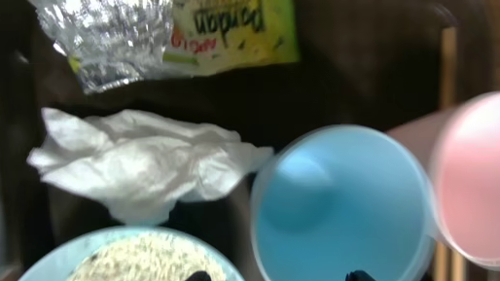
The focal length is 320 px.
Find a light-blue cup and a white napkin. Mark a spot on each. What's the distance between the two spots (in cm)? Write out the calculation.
Light-blue cup: at (341, 223), depth ≈ 17.1 cm
White napkin: at (138, 160), depth ≈ 16.1 cm
Difference in the image plane ≈ 11.1 cm
Depth difference = 17.1 − 16.1 = 1.0 cm
Straight-line distance = √(difference in the image plane² + depth difference²) = √(11.1² + 1.0²) = 11.1 cm
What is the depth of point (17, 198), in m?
0.167
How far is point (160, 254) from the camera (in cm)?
18.0
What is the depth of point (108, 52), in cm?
16.8
